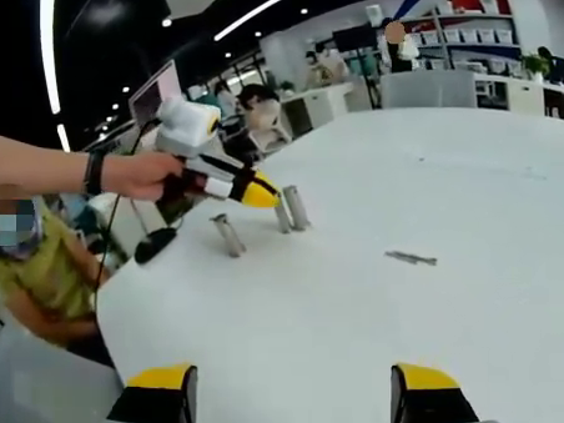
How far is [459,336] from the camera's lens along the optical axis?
159 millimetres

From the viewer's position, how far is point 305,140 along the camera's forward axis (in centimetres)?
88.6

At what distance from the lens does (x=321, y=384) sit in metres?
0.171

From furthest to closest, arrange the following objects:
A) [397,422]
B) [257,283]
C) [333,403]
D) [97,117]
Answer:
[97,117], [257,283], [333,403], [397,422]

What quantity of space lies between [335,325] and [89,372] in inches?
12.05

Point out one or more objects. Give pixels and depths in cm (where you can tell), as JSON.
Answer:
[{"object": "loose cotter pin", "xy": [412, 258], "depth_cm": 25.6}, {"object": "person", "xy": [35, 272]}]

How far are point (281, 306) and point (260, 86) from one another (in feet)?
7.376

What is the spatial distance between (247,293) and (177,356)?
11.1 centimetres

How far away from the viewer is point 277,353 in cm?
21.1

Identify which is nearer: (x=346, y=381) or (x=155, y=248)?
(x=346, y=381)

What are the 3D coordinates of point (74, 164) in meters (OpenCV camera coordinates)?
(-0.265, -0.073, 0.260)

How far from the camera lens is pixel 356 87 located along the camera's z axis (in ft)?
12.041

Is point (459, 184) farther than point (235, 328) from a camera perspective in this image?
Yes

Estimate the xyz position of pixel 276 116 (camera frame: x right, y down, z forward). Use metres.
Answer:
(-0.053, -0.892, 2.367)

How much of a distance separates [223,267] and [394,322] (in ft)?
0.810

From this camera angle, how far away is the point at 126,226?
188.1 centimetres

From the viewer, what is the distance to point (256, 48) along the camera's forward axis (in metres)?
4.770

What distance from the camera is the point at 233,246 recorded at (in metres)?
0.374
